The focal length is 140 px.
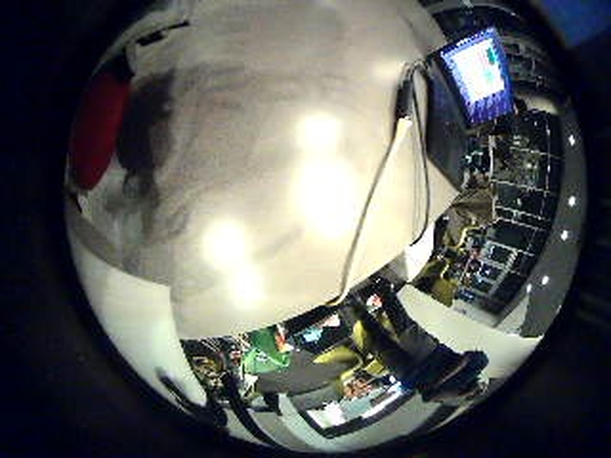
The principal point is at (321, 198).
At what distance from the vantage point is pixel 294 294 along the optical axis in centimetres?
13.0

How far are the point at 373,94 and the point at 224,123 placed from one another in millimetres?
150

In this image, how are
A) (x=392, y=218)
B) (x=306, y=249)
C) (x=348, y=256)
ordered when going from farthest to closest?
(x=392, y=218)
(x=348, y=256)
(x=306, y=249)

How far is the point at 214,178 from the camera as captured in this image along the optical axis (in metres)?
0.083

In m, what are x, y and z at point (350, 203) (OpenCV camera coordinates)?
(0.027, 0.011, 0.144)

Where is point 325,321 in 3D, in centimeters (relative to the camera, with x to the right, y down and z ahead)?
(0.8, 78.3, 67.5)

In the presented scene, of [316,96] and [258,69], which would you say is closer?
[258,69]

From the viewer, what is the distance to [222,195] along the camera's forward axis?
0.288 ft

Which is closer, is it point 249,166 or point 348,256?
point 249,166

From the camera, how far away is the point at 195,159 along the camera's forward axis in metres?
0.074

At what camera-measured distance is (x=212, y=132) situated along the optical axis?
0.253 ft

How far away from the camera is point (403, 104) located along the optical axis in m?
0.144

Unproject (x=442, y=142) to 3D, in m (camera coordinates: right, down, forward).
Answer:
(0.226, -0.096, 0.216)

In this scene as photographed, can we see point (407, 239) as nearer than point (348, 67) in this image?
No

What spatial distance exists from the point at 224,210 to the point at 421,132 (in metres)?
0.251

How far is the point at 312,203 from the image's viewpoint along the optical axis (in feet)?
0.405

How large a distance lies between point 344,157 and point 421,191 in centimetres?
17.7

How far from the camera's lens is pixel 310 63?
0.099 metres

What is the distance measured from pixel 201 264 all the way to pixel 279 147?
11.3cm

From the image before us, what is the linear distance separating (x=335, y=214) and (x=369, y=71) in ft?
0.547

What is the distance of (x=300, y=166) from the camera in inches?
4.45

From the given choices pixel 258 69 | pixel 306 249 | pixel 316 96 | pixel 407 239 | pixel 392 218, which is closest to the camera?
pixel 258 69

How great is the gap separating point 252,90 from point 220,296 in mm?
175
